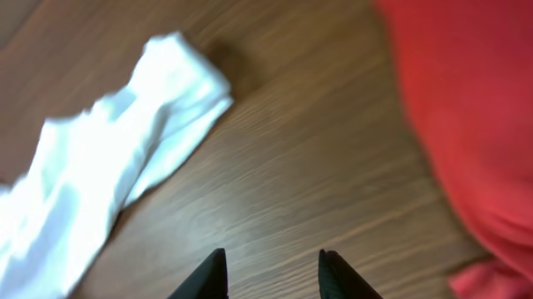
How should I move, left or right, to get my gripper in line with the white cloth near (110, 150)?
A) left
B) right
Answer:
A) left
if the hand moves 0.5 metres straight ahead, does it still fall short of the white cloth near (110, 150)
A) No
B) Yes
Answer:
A) No
